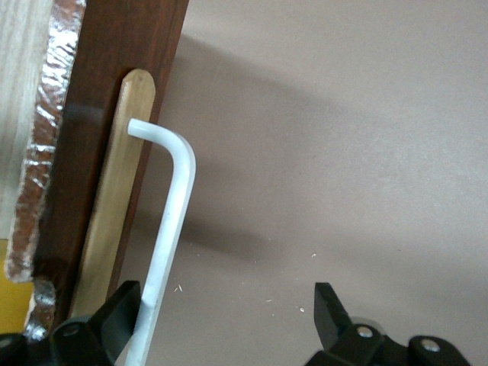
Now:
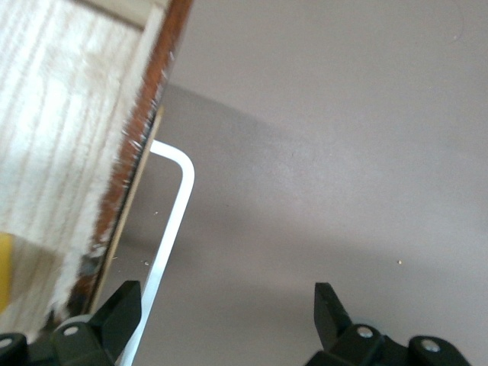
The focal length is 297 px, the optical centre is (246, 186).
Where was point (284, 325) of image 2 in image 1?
out of view
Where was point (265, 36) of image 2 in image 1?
[462, 32]
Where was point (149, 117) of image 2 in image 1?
moved
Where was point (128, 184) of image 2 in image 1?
moved
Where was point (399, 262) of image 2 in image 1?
out of view
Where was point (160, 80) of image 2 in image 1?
moved
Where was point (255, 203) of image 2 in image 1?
[438, 250]
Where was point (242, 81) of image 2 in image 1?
[425, 95]
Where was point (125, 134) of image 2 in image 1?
moved
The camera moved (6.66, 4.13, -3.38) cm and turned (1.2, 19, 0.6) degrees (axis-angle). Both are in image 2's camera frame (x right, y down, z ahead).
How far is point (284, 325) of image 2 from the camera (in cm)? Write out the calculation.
Match in image 1: out of view, so can't triangulate
Depth: about 34.7 cm
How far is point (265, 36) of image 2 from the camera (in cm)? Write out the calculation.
Match in image 1: (462, 32)
Lens distortion: small
Corrected for the turn = (462, 32) rotated by (-1.2, -19, -0.6) degrees = (334, 61)
Disparity in x = 334 - 265 = 69 px
Pixels from centre = 334 - 246 = 88 px
Depth = (focal length * move right - pixels from centre * move ahead) / disparity = (297 * 6.66 - 88 * (-3.38)) / 69 = (1978.02 - (-297.44)) / 69 = 2275.46 / 69 = 33.0 cm
